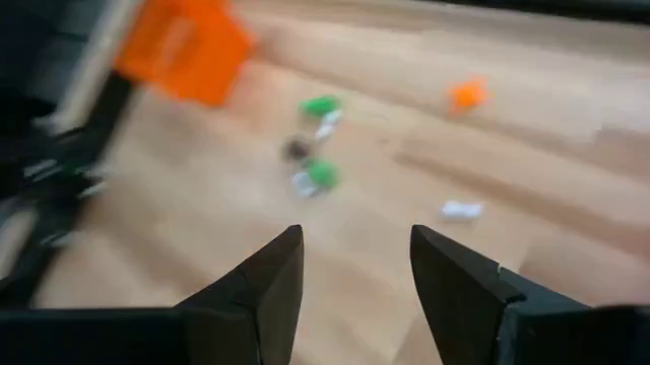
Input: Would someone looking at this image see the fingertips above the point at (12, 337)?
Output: Yes.
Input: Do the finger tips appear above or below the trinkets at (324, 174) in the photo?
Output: Below.
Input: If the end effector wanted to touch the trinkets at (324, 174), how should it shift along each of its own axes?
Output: 17 millimetres to the left / 42 millimetres down / 182 millimetres forward.
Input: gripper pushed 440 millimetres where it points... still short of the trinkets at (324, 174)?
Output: No.
